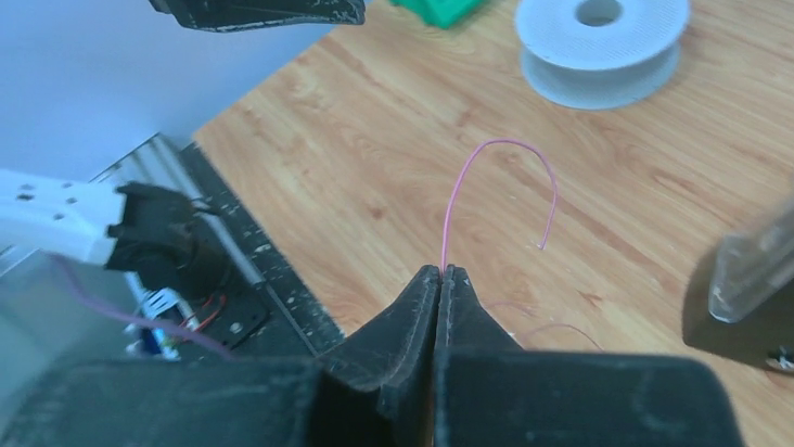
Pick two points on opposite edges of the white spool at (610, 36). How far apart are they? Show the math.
Real size ≈ 17.7 cm
Opposite edges: (520, 36), (679, 36)
Size in pixels = 679 - 520 = 159 px
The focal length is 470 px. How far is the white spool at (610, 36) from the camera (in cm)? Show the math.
Distance from the camera = focal length × real size / size in pixels = 470 × 17.7 / 159 = 52.3 cm
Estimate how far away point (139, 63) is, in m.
0.641
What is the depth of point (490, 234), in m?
0.510
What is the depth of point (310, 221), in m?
0.571
